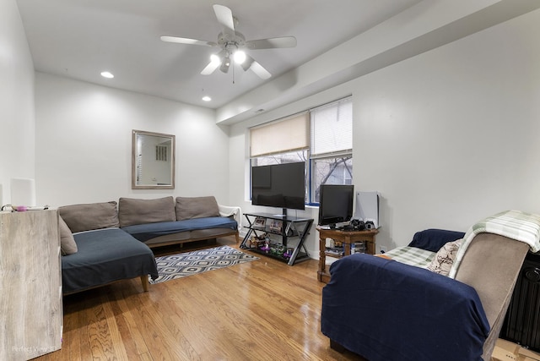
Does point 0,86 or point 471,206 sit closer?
point 0,86

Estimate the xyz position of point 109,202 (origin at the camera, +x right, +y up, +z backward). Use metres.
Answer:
(-2.61, -0.36, -3.91)

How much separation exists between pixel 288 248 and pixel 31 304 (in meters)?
2.84

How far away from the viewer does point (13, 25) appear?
6.90 ft

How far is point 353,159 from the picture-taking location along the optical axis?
3117mm

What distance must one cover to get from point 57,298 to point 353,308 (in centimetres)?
203

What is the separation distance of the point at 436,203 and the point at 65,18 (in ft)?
13.6

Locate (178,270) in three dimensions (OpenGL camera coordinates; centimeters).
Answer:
(-120, -117, -316)

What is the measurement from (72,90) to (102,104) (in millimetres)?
404

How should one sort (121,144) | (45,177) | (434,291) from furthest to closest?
(121,144) > (45,177) > (434,291)

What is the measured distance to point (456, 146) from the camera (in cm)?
232

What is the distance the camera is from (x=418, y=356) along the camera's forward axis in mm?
1217

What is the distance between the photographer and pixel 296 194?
11.6ft

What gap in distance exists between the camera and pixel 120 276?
232 centimetres

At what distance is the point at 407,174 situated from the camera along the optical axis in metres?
2.65

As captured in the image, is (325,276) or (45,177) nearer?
(325,276)

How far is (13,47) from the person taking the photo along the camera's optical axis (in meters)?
2.15

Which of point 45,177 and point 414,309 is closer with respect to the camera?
point 414,309

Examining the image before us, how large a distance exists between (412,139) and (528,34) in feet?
3.74

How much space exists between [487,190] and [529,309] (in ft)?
3.18

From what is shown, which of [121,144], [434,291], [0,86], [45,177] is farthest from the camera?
[121,144]

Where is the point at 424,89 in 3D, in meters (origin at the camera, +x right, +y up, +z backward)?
(1.62, 0.96, -2.53)

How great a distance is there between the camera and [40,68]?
3393mm
